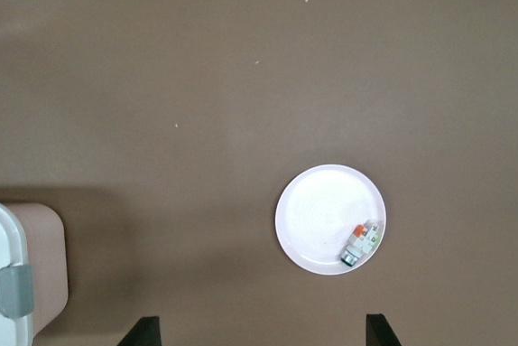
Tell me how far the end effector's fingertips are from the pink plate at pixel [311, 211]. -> 17.0in, roughly.
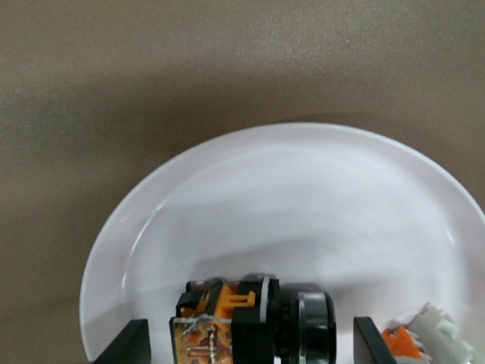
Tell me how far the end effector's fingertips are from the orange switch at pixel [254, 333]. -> 1.1in, roughly.
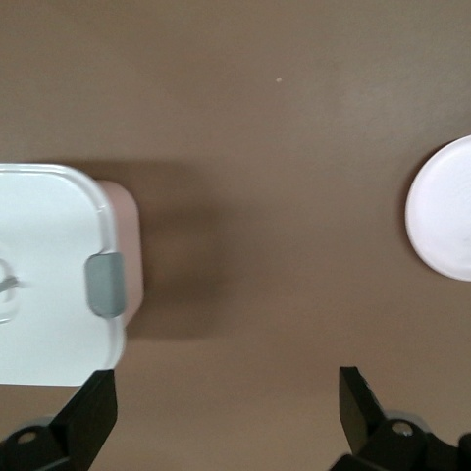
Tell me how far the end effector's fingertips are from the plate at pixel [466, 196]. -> 17.3in, roughly.
